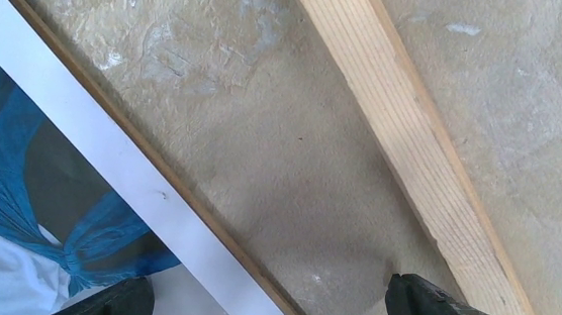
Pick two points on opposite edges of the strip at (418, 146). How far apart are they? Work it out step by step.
Actual span ≈ 1.9 cm
Edge pixels: (389, 163), (446, 131)
Span in pixels = √((446 − 389)² + (163 − 131)²) = 65 px
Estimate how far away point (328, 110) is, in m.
0.133
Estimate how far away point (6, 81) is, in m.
0.125
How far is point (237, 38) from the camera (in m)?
0.126
